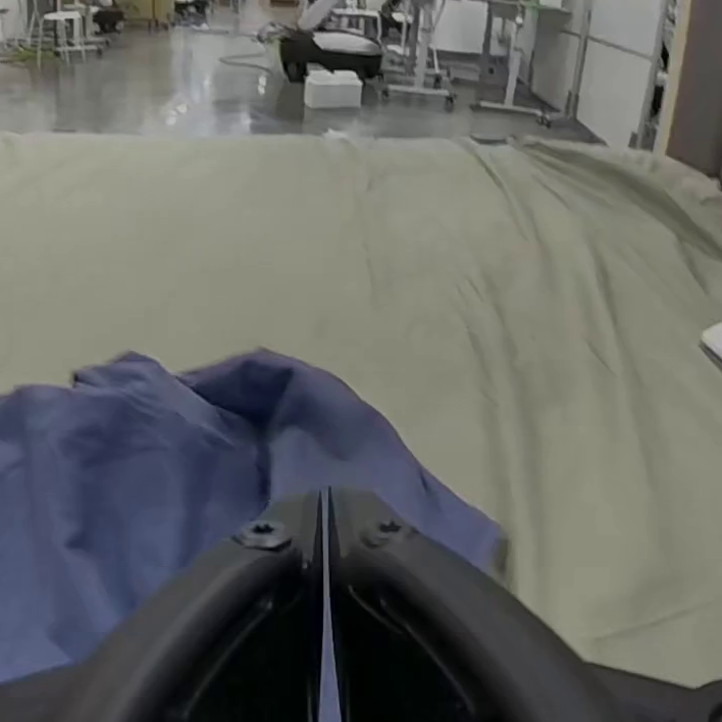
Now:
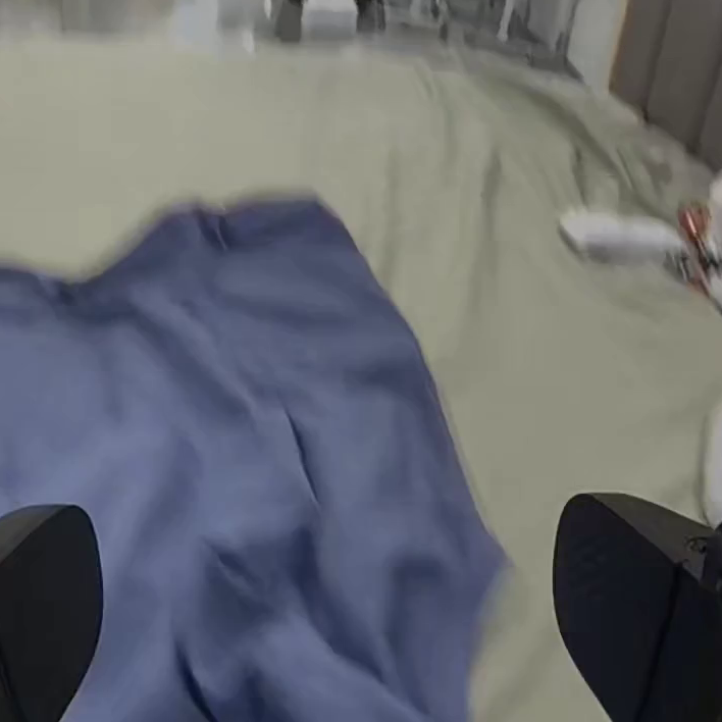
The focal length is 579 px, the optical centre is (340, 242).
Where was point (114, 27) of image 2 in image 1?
[111, 113]
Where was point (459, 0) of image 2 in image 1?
[459, 68]
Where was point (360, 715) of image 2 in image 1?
out of view
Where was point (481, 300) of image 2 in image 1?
[659, 470]
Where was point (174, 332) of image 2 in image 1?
hidden
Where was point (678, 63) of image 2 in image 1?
out of view
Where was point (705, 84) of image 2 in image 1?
out of view
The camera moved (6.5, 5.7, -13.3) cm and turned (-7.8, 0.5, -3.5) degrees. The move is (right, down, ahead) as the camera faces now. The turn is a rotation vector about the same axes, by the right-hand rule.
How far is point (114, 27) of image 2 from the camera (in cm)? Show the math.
Same point in image 1: (111, 113)
Lens distortion: too large to triangulate
Depth by eye ≈ 313.2 cm
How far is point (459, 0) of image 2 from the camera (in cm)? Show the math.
Same point in image 1: (459, 68)
Lens distortion: too large to triangulate
Depth by eye ≈ 470.6 cm
